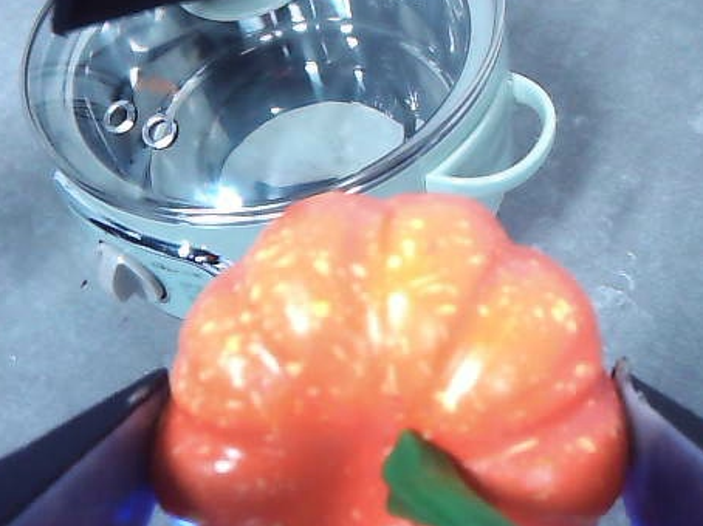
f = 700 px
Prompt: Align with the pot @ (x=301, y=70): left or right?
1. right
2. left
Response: 2

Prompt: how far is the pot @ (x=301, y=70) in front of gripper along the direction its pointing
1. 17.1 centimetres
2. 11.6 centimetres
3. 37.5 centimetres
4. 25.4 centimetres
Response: 3

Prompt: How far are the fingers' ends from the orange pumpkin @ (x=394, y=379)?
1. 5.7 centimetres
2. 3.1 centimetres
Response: 2

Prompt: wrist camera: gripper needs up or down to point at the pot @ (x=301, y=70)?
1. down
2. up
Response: 2

